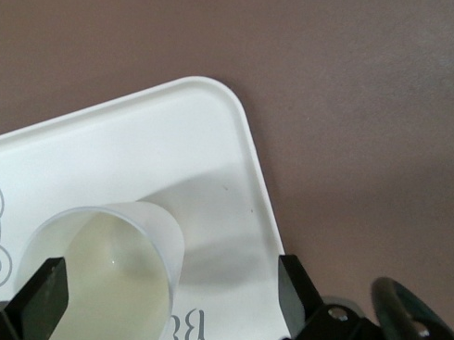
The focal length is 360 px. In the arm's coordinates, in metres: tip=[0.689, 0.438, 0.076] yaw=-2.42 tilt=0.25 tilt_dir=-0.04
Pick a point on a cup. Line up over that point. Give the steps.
Cup: at (122, 249)
Going straight down, the gripper lands at: (199, 227)
Offset right in the image ≈ -0.051 m
Offset up in the image ≈ -0.015 m
Image right, in the arm's axes = (cos(yaw), sin(yaw)) = (cos(-2.42), sin(-2.42)) = (-0.751, -0.661)
Image up, in the arm's axes = (-sin(yaw), cos(yaw)) = (0.661, -0.751)
Move = offset right × image right + offset up × image up = -0.051 × (-0.751, -0.661) + (-0.015) × (0.661, -0.751) = (0.028, 0.045) m
Target = tip + move = (0.689, 0.438) + (0.028, 0.045) = (0.717, 0.483) m
Length of the move = √(0.028² + 0.045²) = 0.053 m
Lined up before the move (within 0.02 m)? 0.053 ≥ 0.02, so no
